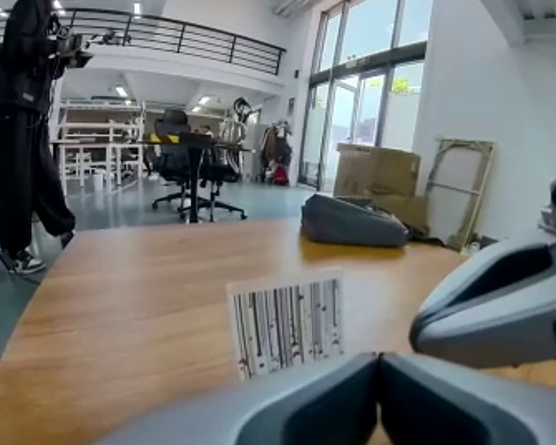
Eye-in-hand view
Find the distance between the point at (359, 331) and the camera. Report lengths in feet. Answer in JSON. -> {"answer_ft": 1.1}
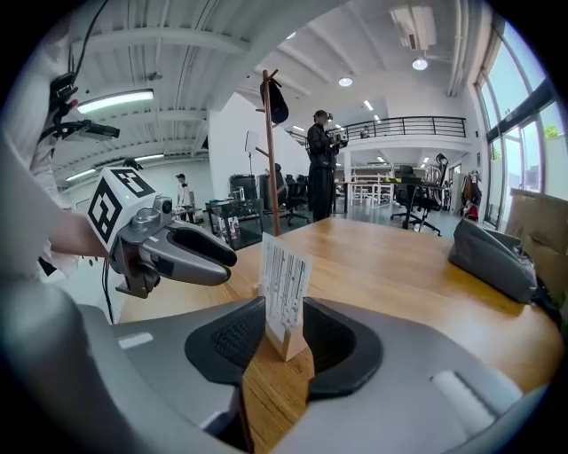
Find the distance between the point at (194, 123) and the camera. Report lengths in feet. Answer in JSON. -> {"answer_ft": 8.0}
